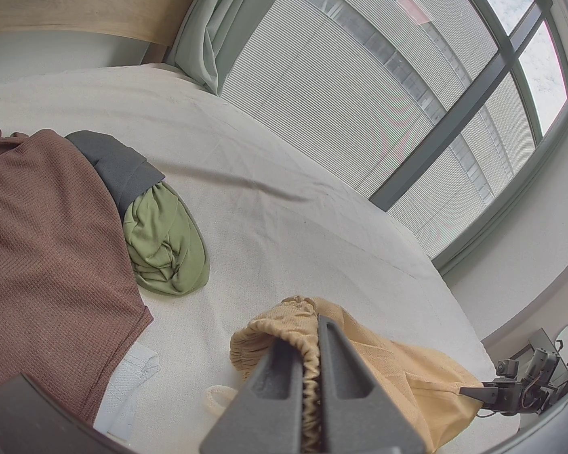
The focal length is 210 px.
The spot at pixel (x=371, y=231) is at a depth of 80.9cm.
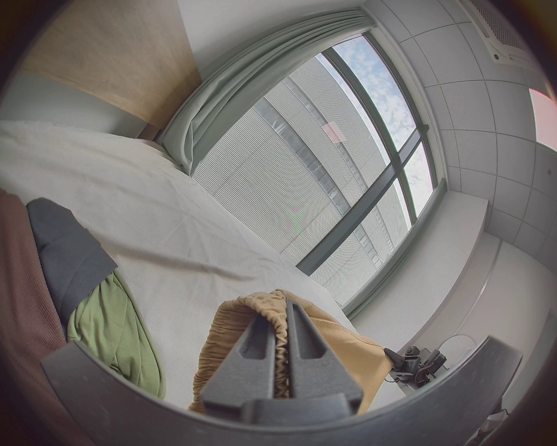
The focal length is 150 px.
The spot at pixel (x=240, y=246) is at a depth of 65.2cm.
